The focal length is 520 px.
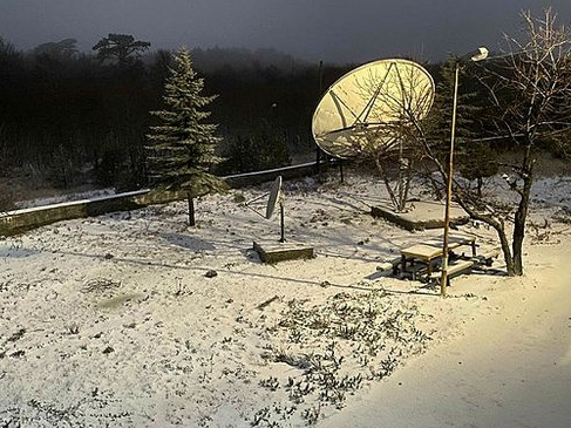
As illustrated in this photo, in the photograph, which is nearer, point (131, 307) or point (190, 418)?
point (190, 418)

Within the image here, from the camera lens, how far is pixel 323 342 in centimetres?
970

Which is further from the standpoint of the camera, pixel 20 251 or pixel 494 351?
pixel 20 251

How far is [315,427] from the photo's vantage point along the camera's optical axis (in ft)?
23.8

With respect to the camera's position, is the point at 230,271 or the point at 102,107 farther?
the point at 102,107

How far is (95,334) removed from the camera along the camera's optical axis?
1055 centimetres

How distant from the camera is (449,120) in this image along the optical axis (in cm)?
2437

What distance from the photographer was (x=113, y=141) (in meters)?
39.7

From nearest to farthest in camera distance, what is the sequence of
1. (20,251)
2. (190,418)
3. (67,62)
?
(190,418), (20,251), (67,62)

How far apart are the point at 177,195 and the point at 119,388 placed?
1450 cm

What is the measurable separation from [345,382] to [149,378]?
10.8 feet

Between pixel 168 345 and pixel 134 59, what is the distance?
58405 mm

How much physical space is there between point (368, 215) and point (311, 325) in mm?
10270

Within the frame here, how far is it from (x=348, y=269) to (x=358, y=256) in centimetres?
127

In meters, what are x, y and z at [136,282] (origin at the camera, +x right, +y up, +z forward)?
(-3.88, -1.77, 13.58)

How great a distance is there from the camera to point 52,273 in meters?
14.3

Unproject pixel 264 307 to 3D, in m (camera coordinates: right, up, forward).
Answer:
(-0.47, -2.08, 11.58)

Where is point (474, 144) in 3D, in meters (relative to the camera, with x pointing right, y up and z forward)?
(9.32, 3.42, 25.65)

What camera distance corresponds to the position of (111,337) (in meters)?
10.4

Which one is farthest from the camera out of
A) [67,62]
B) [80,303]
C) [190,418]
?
[67,62]

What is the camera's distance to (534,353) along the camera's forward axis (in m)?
8.90

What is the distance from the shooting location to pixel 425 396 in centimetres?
780

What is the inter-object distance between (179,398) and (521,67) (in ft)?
35.2
